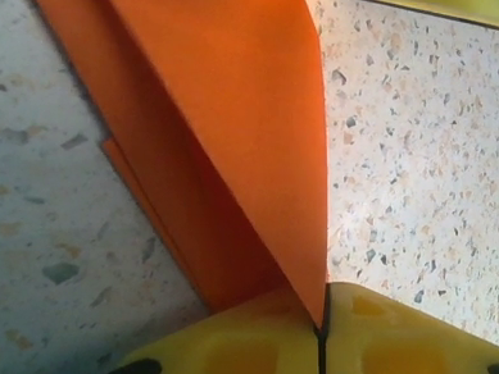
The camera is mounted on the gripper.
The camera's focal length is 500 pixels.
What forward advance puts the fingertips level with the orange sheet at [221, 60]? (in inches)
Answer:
0.3 in more.
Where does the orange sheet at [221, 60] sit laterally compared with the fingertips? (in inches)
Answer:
It's 0.6 in left.
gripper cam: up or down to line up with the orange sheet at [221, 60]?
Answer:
Up, as the camera sees it.
